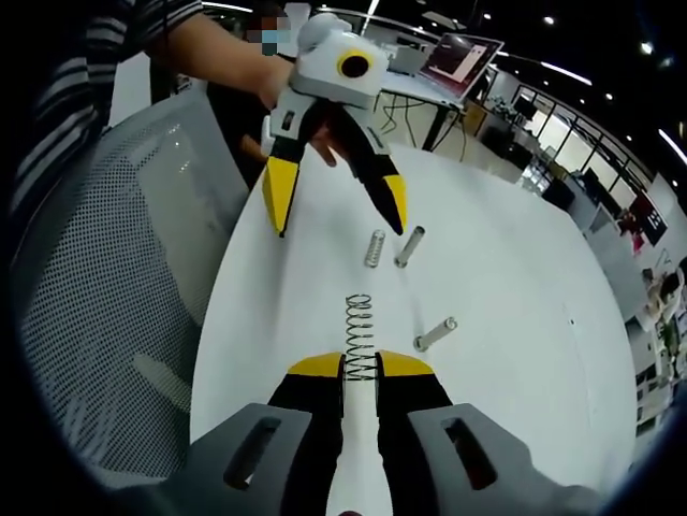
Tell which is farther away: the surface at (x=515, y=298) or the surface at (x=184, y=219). the surface at (x=515, y=298)
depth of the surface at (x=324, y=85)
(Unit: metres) 0.15 m
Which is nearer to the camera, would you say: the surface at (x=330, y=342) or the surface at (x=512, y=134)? the surface at (x=330, y=342)
